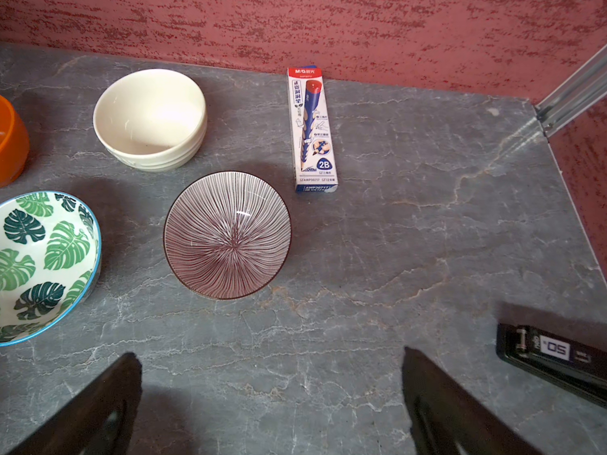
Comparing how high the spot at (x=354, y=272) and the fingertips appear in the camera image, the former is higher.
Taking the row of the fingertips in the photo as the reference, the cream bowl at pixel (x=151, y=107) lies above it.
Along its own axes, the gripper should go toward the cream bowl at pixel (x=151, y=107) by 14.1cm to the left and 4.8cm up.
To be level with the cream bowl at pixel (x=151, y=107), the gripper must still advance 28.1cm.
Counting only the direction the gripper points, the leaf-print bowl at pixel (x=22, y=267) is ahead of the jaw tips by 15.0cm.
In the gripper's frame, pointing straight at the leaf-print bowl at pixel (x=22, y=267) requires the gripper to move down.
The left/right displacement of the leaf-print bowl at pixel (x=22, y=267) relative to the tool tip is 23.9cm to the left.
